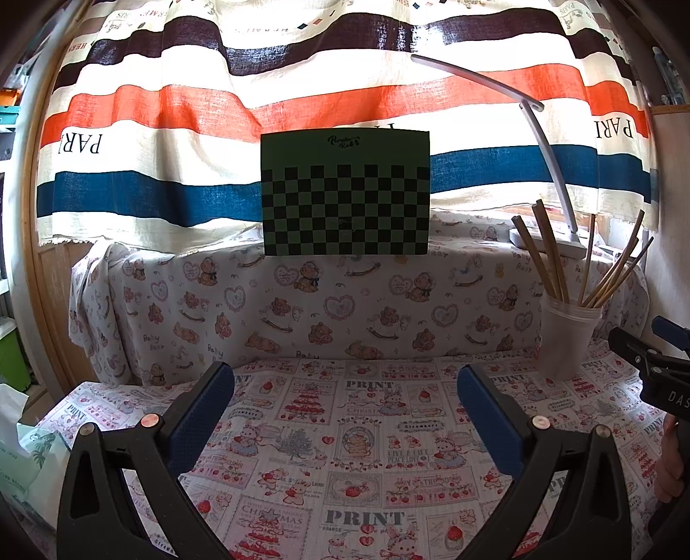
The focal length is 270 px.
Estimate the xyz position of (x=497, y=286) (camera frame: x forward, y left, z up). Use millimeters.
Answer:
(299, -198, 1)

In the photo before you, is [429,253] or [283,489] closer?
[283,489]

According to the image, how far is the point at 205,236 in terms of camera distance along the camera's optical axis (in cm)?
32.5

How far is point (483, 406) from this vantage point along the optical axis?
76 millimetres

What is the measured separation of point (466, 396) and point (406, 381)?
0.21m

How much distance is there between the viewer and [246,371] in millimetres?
311

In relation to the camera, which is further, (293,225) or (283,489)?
(293,225)

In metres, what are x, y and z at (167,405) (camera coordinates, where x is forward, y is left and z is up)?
(0.248, 0.214, -0.143)

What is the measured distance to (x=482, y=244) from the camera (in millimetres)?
342

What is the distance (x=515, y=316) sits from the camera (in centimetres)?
31.4

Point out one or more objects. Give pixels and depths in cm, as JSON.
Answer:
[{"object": "green checkered box", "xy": [345, 194], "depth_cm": 25.1}]

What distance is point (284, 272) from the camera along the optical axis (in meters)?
0.30

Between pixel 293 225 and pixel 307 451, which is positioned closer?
pixel 307 451

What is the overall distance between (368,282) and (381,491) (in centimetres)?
21.7

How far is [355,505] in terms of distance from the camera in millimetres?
141

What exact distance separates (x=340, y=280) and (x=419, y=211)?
11.6 centimetres

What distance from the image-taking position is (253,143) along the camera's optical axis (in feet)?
0.96

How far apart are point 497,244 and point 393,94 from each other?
0.969 ft
